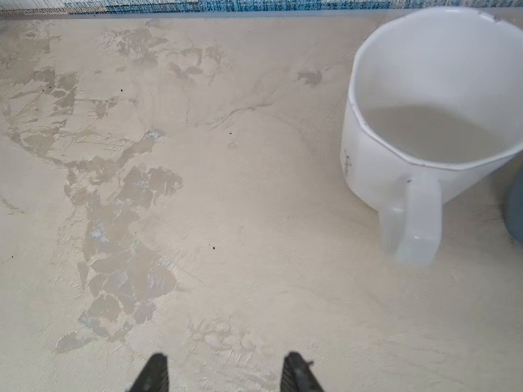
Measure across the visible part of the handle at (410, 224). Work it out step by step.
Actual size ≈ 3.7 cm
Endpoints: (410, 178), (410, 263)
Apparent size = 263 - 178 = 85 px
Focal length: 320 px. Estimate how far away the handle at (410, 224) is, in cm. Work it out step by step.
Depth = focal length * actual size / apparent size = 320 * 3.7 / 85 = 13.9 cm
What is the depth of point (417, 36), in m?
0.173
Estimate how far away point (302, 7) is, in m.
0.354
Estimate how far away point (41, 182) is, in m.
0.336
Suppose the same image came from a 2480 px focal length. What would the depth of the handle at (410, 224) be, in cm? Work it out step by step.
Depth = focal length * actual size / apparent size = 2480 * 3.7 / 85 = 108.0 cm
